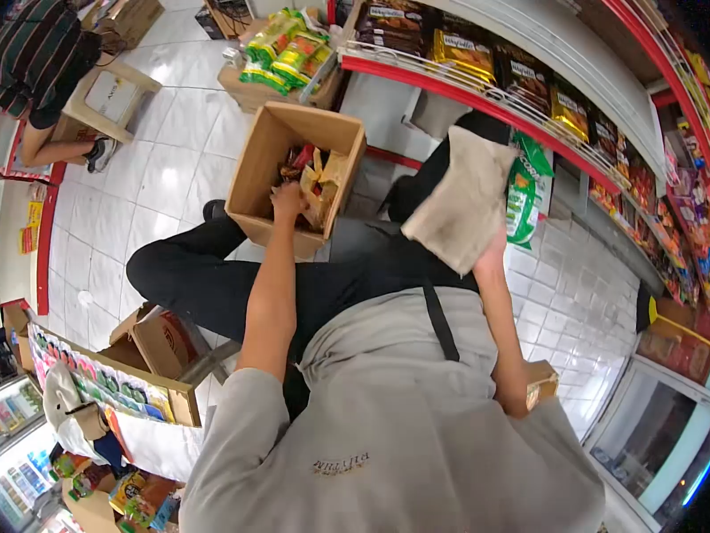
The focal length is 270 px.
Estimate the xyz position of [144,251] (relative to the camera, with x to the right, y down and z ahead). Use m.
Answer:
(-0.472, -0.033, 0.481)

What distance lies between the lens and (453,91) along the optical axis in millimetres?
471

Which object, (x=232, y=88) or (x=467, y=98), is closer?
(x=467, y=98)

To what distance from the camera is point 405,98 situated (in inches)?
31.48

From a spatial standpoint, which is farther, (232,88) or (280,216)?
(232,88)

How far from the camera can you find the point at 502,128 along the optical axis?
1.861 feet

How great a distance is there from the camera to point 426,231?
43.0cm

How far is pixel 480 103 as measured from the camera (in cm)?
48.0

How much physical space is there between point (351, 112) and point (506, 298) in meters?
0.766

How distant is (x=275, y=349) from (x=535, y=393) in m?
1.182

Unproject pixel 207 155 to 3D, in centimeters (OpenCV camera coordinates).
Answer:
(-61.7, -46.8, 96.2)

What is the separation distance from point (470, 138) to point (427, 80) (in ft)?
0.632

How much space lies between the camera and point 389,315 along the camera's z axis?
0.424 metres

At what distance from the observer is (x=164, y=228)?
0.996 m

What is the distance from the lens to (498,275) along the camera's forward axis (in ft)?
1.458

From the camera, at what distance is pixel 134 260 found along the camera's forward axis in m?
0.456

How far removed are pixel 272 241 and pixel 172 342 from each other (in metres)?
0.699

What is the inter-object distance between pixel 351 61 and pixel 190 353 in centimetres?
108.3

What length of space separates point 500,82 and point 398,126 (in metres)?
0.459

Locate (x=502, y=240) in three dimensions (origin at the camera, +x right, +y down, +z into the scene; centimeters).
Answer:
(26.1, -4.5, 43.0)
